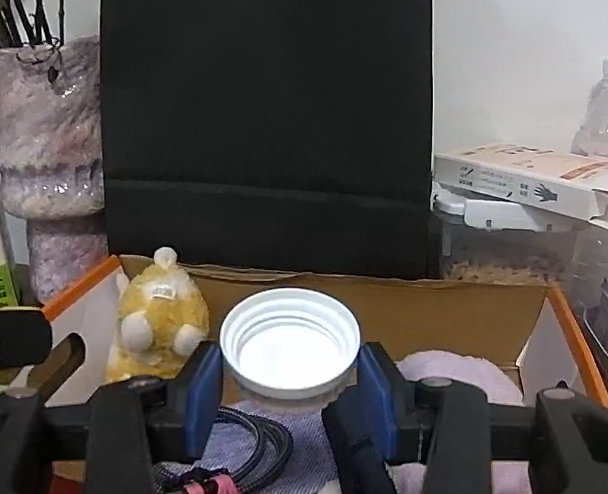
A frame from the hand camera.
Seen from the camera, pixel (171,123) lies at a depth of 40.3 cm.
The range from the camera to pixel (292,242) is 40.6 cm.
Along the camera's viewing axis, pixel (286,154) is 38.7 cm out.
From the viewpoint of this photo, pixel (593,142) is 41.3 cm away.
